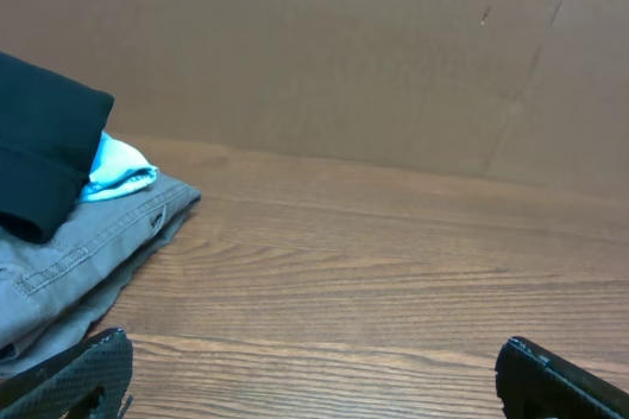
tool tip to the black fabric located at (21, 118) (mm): 308
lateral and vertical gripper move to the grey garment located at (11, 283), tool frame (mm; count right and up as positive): [-171, -56]
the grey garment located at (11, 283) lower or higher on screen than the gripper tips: higher
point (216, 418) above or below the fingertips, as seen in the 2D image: below
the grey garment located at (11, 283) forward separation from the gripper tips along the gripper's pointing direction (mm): 104
